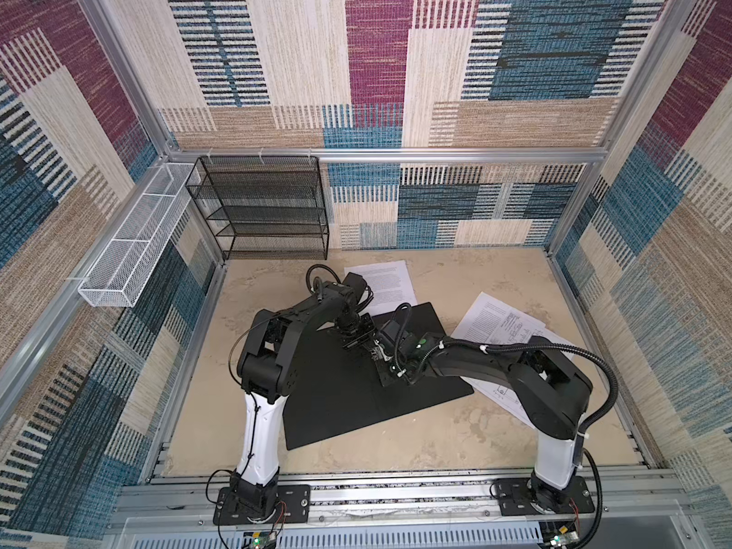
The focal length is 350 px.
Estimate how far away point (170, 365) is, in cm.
96.6
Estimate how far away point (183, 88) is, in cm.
83.3
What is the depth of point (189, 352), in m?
1.045
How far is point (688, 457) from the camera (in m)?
0.748
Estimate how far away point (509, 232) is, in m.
1.233
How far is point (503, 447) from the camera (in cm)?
82.5
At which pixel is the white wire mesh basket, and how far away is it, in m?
(122, 274), 0.720 m
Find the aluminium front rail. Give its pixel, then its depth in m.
(626, 500), 0.752 m
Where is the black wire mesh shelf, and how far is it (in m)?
(255, 207), 1.126 m
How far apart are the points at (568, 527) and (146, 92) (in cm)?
136.0
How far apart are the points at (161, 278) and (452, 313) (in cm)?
83.2
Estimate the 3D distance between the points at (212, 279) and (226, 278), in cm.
8.2
